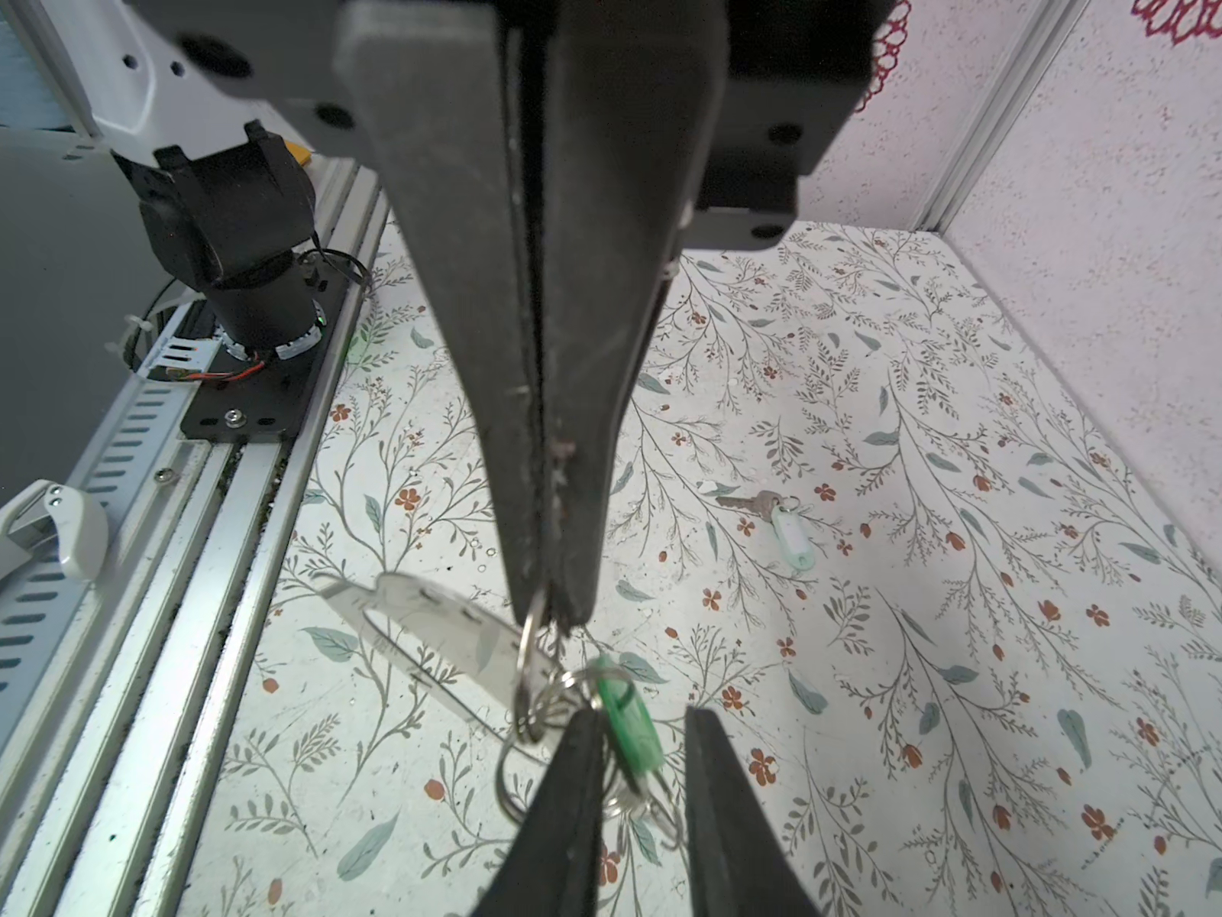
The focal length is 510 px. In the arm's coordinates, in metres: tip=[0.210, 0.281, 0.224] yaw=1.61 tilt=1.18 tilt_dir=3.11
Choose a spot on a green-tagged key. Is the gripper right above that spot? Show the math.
Green-tagged key: at (632, 719)
Going straight down, the gripper lands at: (636, 743)
Error right in the image ≈ -0.001 m
Error up in the image ≈ 0.004 m
Image right, in the arm's axes = (cos(yaw), sin(yaw)) = (cos(1.61), sin(1.61)) = (-0.039, 0.999)
Image up, in the arm's axes = (-sin(yaw), cos(yaw)) = (-0.999, -0.039)
Move = error right × image right + error up × image up = -0.001 × (-0.039, 0.999) + 0.004 × (-0.999, -0.039) = (-0.004, -0.001) m
Goal = tip + move = (0.210, 0.281) + (-0.004, -0.001) = (0.206, 0.280) m
Length of the move = √((-0.004)² + (-0.001)²) = 0.004 m
Lined up (within 0.02 m)? 0.004 < 0.02, so yes
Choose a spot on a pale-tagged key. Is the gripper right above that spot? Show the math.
Pale-tagged key: at (779, 520)
Going straight down, the gripper lands at: (636, 743)
Error right in the image ≈ 0.138 m
Error up in the image ≈ 0.185 m
Image right, in the arm's axes = (cos(yaw), sin(yaw)) = (cos(1.61), sin(1.61)) = (-0.039, 0.999)
Image up, in the arm's axes = (-sin(yaw), cos(yaw)) = (-0.999, -0.039)
Move = error right × image right + error up × image up = 0.138 × (-0.039, 0.999) + 0.185 × (-0.999, -0.039) = (-0.190, 0.131) m
Goal = tip + move = (0.210, 0.281) + (-0.190, 0.131) = (0.020, 0.412) m
Length of the move = √((-0.190)² + 0.131²) = 0.231 m
Lined up (within 0.02 m)? 0.231 ≥ 0.02, so no
